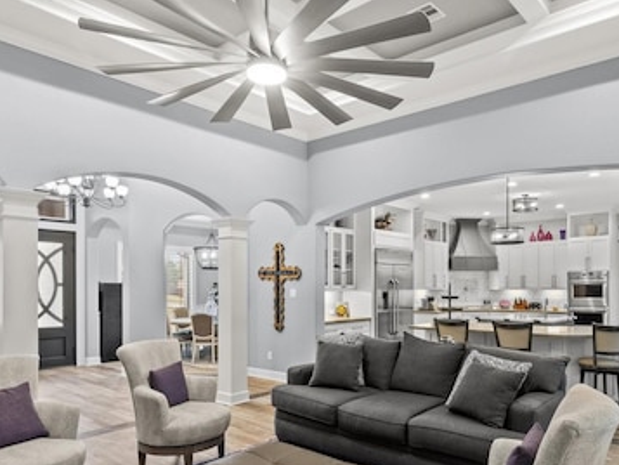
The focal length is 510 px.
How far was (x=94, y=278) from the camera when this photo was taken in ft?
31.1

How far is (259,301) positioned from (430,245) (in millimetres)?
4348

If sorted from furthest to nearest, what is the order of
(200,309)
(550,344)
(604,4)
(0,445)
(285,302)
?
(200,309)
(285,302)
(550,344)
(604,4)
(0,445)

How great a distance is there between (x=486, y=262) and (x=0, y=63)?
929 centimetres

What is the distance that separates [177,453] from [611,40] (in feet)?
15.5

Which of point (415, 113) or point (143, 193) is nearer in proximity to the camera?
point (415, 113)

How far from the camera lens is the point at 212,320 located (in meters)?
9.45

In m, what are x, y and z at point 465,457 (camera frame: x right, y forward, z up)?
(0.99, 3.08, -1.43)

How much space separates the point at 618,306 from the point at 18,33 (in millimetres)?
10308

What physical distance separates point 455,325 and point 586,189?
4407 millimetres

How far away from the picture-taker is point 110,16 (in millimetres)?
4396

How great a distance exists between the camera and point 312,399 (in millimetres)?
4047

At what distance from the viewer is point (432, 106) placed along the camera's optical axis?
5667 millimetres

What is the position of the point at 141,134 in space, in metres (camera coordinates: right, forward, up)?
(-1.66, 5.30, 0.94)

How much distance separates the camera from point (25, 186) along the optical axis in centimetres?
444

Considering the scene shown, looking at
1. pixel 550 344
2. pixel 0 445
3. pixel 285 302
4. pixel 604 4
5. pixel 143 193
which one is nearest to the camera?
pixel 0 445

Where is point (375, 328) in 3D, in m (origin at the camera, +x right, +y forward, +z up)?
(1.11, 8.33, -1.62)

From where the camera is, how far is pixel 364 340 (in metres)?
4.55

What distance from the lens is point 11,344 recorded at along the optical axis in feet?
13.9

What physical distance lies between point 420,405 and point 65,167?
12.0 feet

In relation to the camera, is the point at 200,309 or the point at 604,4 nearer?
the point at 604,4

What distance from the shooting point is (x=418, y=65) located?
9.20ft
